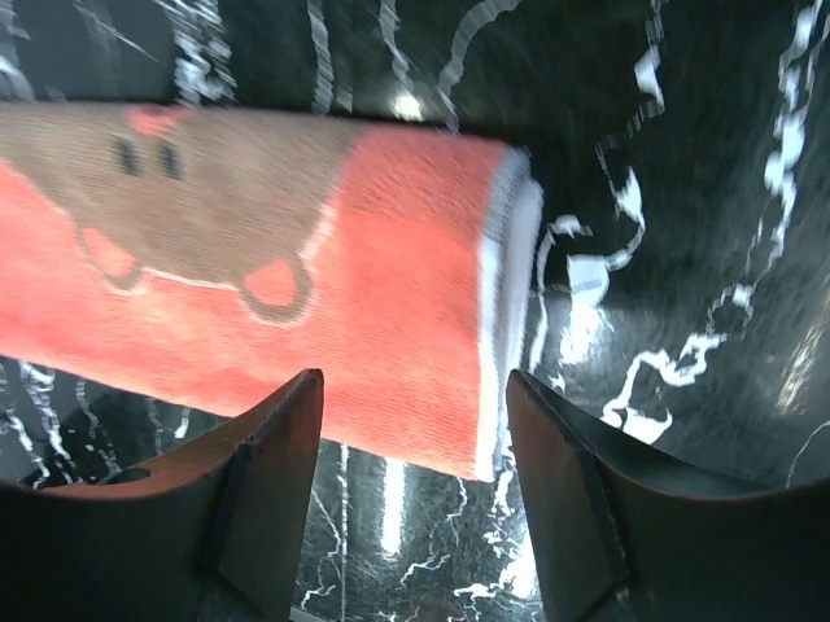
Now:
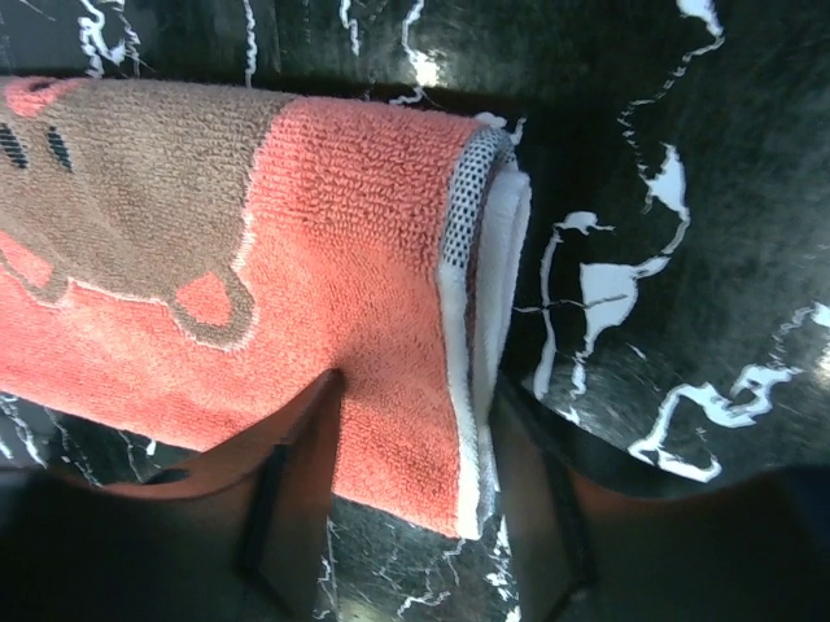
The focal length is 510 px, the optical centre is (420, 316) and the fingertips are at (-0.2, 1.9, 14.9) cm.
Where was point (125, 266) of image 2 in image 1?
[205, 256]
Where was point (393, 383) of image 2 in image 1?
[430, 349]
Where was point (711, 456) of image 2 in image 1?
[666, 410]
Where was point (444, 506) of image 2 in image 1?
[466, 451]
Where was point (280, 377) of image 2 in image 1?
[329, 349]
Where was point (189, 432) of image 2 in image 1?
[242, 401]
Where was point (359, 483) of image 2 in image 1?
[392, 441]
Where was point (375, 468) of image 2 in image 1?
[407, 425]
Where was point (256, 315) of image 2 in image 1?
[315, 296]
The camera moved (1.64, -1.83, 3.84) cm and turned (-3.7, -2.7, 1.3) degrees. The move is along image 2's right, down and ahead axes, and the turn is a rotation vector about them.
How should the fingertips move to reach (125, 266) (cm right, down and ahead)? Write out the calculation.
In image 1: (205, 256)
Lens distortion: small
Corrected for the turn = (205, 256) rotated by (3.7, 2.7, -1.3) degrees = (229, 228)
Parallax in x = 229 - 125 = 104 px
Pixels from centre = 229 - 420 = -191 px
Depth = (focal length * move right - pixels from centre * move ahead) / parallax = (510 * 1.64 - (-191) * 3.84) / 104 = (836.4 - (-733.44)) / 104 = 1569.84 / 104 = 15.1 cm
Right of the camera = (x - centre x) * depth / focal length = (125 - 420) * 15.1 / 510 = -8.7 cm
Down from the camera = (y - centre y) * depth / focal length = (266 - 316) * 15.1 / 510 = -1.5 cm
From the fingertips = (right, down, depth) - fingertips = (-8.7, -1.5, 15.1) - (-0.2, 1.9, 14.9) = (-8.5, -3.4, 0.2) cm
Is that point where the fingertips would close? no
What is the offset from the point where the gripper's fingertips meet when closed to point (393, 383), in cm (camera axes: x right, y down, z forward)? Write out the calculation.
In image 1: (430, 349)
Lens distortion: small
Corrected for the turn = (430, 349) rotated by (3.7, 2.7, -1.3) degrees = (454, 316)
Parallax in y = 316 - 383 = -67 px
Pixels from centre = 316 - 316 = 0 px
Depth = (focal length * move down - pixels from centre * move ahead) / parallax = (510 * (-1.83) - 0 * 3.84) / (-67) = (-933.3 - 0) / (-67) = -933.3 / (-67) = 13.9 cm
Right of the camera = (x - centre x) * depth / focal length = (393 - 420) * 13.9 / 510 = -0.7 cm
Down from the camera = (y - centre y) * depth / focal length = (383 - 316) * 13.9 / 510 = 1.8 cm
From the fingertips = (right, down, depth) - fingertips = (-0.7, 1.8, 13.9) - (-0.2, 1.9, 14.9) = (-0.5, -0.1, -1.0) cm
Is that point where the fingertips would close? yes
